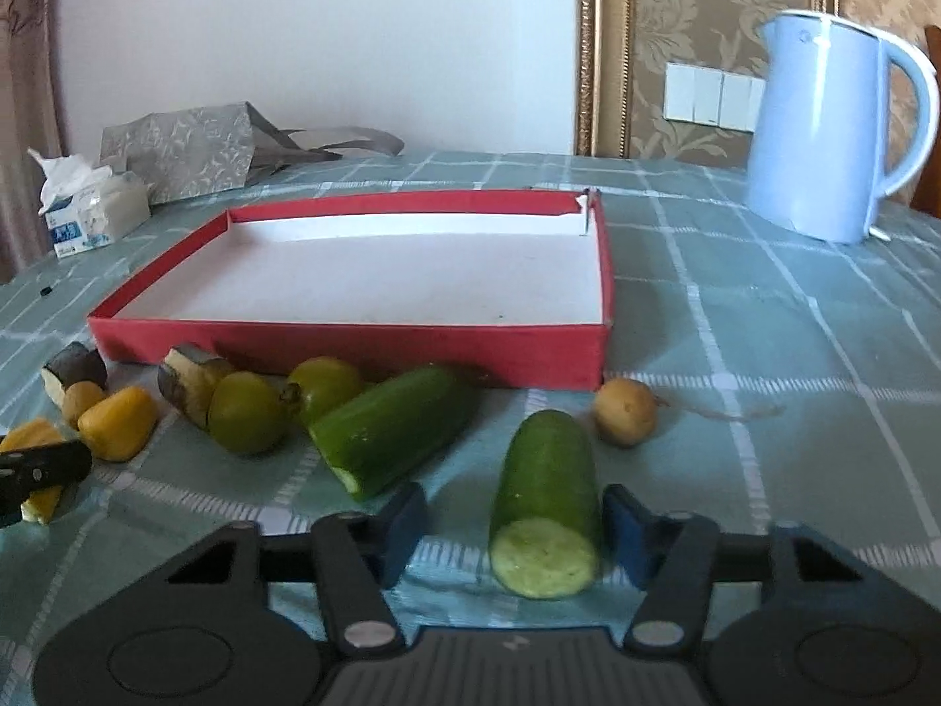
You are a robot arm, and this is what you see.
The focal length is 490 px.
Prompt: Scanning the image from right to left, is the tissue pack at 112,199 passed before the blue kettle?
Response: no

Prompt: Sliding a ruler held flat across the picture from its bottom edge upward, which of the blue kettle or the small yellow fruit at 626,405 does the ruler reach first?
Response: the small yellow fruit

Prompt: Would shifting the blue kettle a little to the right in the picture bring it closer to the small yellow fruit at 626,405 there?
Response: no

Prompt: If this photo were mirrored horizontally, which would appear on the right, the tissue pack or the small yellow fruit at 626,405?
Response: the tissue pack

